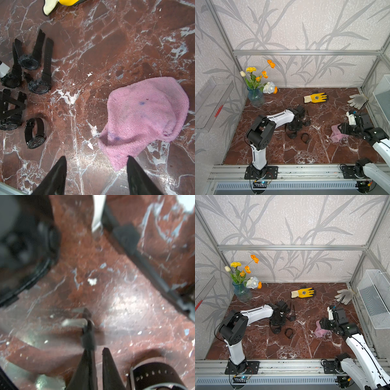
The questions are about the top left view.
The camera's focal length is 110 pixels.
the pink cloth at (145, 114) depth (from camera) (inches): 7.1
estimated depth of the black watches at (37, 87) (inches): 11.4
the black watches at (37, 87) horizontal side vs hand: left
